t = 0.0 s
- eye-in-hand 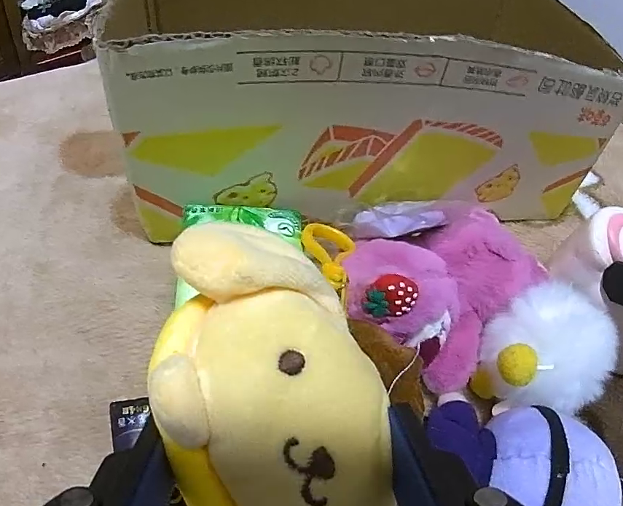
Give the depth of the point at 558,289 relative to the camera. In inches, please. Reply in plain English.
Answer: 6.4 in from the camera.
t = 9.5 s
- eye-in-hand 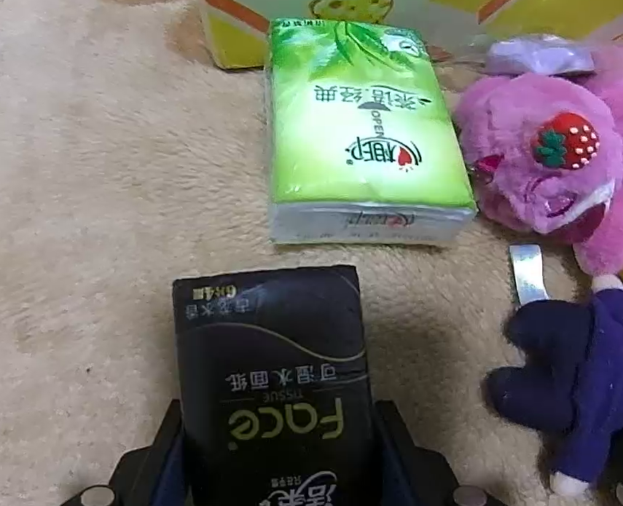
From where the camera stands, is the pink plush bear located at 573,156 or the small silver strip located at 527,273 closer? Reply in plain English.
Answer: The pink plush bear is closer to the camera.
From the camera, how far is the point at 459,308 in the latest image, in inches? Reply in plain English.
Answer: 5.1 in.
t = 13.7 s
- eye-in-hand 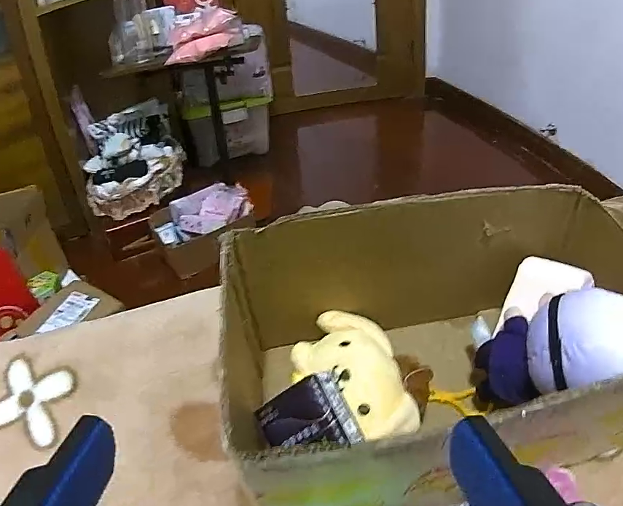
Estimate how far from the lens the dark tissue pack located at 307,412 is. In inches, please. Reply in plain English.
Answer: Estimated at 8.5 in.
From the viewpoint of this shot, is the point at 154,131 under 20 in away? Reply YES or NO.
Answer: NO
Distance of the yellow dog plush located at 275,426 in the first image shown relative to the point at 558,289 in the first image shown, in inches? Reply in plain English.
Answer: roughly 5.2 in
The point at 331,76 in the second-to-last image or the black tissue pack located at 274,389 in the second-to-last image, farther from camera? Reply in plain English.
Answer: Farther: the point at 331,76 in the second-to-last image
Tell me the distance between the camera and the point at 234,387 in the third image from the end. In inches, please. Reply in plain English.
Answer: Estimated at 3.7 in.
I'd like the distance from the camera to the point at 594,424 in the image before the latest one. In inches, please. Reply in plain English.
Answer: Estimated at 3.8 in.
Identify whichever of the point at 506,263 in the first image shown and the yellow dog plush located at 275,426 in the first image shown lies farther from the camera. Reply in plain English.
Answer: I'd go with the point at 506,263 in the first image shown.
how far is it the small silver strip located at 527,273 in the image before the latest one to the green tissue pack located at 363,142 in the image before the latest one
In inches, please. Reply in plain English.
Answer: Approximately 2.7 in.
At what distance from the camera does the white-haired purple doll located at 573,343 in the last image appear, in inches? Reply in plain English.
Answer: Its depth is about 7.8 in.
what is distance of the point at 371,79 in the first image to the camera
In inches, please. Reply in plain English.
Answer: It's 6.1 in away.
